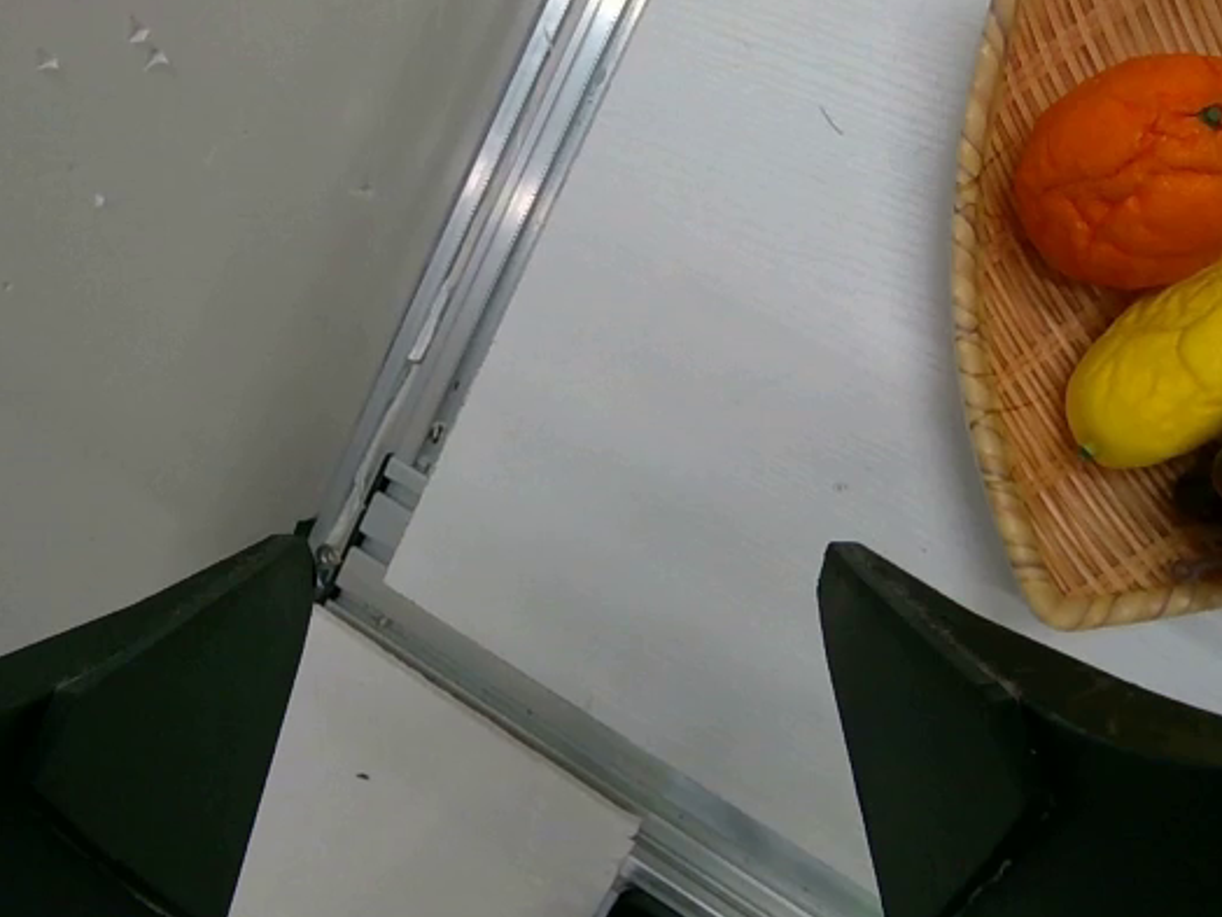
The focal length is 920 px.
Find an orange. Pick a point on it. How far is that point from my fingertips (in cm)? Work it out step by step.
Where the fingertips would meet: pixel (560, 560), depth ~ 14.9 cm
Orange: pixel (1148, 166), depth ~ 24.6 cm
Ahead = object depth - fingertip depth = 24.6 - 14.9 = 9.7 cm
Right of the fingertips ~ 15.6 cm
Down from the fingertips ~ -9.6 cm
Total distance = sqrt(ahead**2 + right**2 + down**2) = sqrt(9.7**2 + 15.6**2 + (-9.6)**2) = 20.7 cm
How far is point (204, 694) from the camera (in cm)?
11.2
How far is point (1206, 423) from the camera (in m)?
0.263
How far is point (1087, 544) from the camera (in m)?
0.294
